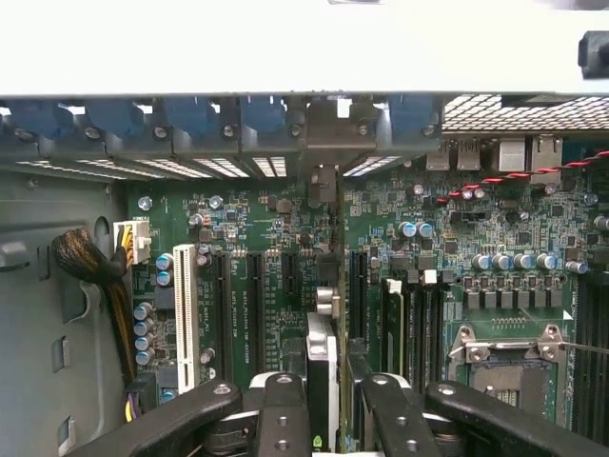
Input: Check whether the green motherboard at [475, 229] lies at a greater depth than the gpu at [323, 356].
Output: yes
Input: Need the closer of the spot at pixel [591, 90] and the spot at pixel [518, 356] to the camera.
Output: spot at pixel [591, 90]
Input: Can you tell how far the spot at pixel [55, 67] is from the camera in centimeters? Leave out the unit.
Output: 7.1
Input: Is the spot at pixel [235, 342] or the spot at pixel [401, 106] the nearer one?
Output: spot at pixel [401, 106]
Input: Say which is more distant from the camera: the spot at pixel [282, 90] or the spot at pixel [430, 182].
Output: spot at pixel [430, 182]
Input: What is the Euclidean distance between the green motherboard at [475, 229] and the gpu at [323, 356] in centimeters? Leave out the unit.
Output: 14.0
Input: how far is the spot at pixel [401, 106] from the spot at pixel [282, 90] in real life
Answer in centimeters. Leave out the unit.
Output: 4.2
